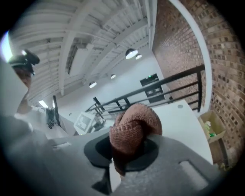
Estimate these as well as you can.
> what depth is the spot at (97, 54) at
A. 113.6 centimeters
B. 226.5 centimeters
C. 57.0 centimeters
B
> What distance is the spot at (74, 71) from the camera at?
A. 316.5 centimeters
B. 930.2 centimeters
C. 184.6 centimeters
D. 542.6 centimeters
C
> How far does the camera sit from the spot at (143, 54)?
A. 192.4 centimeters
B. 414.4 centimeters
B
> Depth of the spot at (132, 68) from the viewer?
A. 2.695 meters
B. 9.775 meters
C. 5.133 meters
C
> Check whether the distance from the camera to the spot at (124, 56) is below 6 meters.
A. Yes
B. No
A
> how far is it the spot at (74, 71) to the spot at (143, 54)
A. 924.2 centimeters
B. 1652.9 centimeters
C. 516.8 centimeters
C
